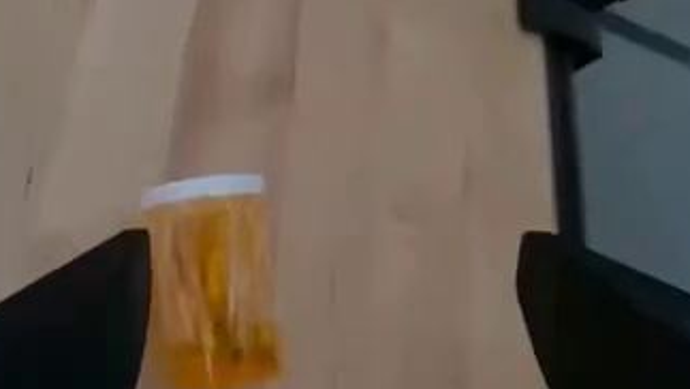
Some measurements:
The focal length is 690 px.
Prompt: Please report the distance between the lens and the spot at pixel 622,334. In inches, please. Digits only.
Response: 3.3

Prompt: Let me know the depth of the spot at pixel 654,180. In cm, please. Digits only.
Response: 185.4

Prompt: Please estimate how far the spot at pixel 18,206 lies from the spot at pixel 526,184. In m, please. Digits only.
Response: 0.243

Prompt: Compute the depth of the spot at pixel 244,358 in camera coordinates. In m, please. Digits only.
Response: 0.230

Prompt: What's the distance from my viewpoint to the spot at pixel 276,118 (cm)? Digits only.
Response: 29.9

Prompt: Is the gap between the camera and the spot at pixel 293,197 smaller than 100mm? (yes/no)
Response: No

